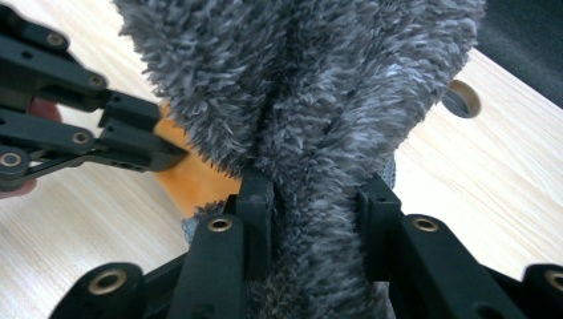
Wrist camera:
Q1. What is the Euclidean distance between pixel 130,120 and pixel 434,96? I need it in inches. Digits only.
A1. 6.3

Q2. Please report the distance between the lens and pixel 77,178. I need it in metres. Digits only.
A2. 0.218

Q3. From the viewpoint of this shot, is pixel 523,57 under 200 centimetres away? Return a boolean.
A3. True

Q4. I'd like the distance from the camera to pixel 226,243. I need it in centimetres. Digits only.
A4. 6.3

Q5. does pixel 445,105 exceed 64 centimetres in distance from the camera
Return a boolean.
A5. False

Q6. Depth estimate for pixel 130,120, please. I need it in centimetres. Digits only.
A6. 16.9

